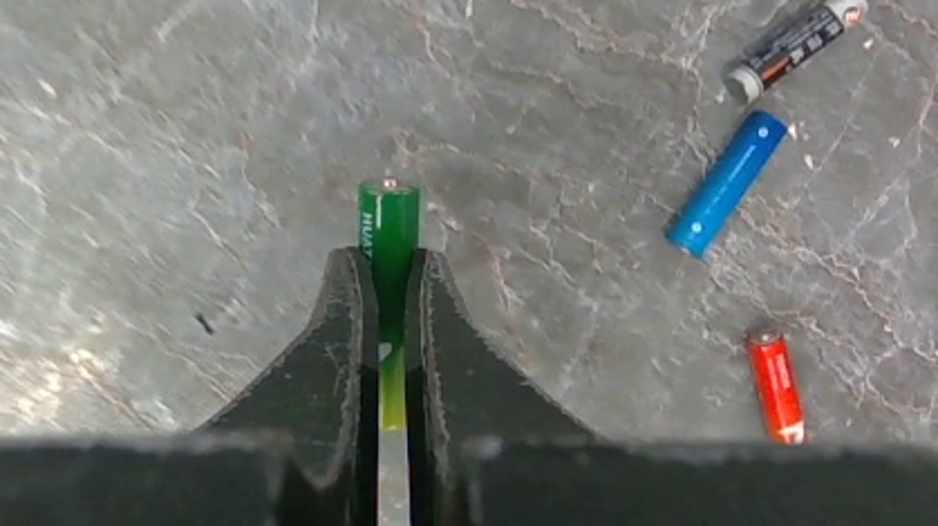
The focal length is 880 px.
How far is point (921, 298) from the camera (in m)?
0.262
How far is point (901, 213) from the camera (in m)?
0.256
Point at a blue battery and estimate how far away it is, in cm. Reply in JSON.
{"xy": [760, 135], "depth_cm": 23.1}
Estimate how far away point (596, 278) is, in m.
0.236
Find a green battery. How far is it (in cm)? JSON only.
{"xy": [388, 202], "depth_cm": 14.1}
